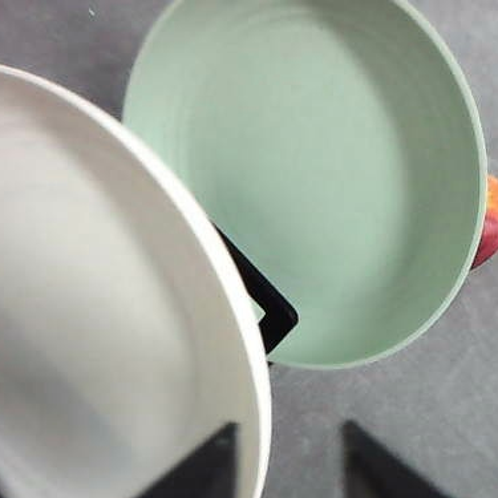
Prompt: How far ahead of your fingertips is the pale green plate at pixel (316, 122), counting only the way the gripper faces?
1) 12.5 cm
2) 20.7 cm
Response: 2

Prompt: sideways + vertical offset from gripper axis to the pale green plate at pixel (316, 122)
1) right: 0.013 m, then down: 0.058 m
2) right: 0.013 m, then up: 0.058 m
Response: 2

